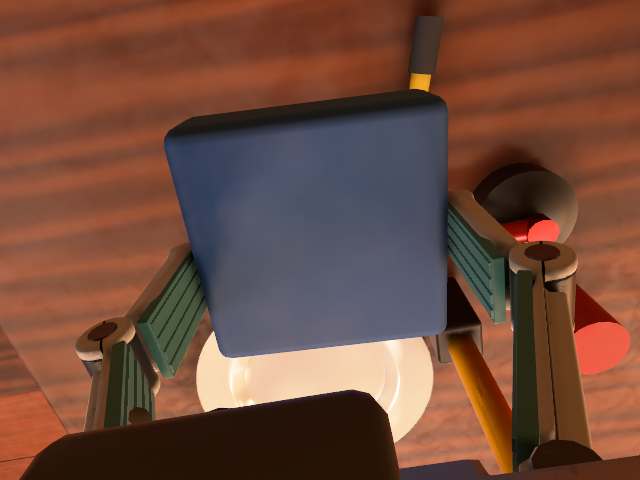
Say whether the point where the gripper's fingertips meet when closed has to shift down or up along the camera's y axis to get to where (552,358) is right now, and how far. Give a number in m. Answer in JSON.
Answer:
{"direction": "down", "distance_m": 0.019}

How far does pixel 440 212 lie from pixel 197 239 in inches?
3.58

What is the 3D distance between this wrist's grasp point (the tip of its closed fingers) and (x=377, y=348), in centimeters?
31.5

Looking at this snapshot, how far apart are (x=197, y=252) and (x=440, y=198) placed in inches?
3.65

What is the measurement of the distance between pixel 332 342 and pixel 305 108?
95 millimetres

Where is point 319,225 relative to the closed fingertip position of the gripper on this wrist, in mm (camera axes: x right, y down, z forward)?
(-1, -12, -15)

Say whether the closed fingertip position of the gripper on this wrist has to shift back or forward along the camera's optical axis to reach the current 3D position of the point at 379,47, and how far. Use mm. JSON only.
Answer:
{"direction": "forward", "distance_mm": 169}

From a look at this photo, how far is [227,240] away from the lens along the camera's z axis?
0.522 feet

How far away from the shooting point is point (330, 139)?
14.5 cm

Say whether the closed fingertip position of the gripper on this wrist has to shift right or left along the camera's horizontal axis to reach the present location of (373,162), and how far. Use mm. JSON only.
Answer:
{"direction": "right", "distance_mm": 18}

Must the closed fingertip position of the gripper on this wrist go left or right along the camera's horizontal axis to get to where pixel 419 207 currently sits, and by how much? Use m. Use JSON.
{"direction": "right", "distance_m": 0.036}

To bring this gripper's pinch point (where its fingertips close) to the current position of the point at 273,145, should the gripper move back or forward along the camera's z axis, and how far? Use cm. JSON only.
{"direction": "back", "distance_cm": 2.8}

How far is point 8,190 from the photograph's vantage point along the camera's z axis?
0.39 metres

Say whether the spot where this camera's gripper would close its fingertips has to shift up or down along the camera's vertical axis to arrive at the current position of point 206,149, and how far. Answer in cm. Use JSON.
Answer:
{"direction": "up", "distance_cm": 3.7}

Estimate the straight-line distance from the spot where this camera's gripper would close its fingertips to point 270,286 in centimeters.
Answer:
2.4

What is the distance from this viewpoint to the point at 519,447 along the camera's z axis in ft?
0.24

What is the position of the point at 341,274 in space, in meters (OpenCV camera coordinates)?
(0.008, 0.014, 0.167)

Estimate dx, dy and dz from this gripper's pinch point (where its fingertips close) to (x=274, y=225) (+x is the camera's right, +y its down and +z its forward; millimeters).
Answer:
(-17, -12, -15)

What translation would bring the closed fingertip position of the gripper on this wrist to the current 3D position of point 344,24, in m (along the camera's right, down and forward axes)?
(0.019, -0.176, 0.162)

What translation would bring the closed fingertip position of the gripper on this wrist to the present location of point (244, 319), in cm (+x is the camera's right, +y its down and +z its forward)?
(-3.1, 2.6, 0.1)
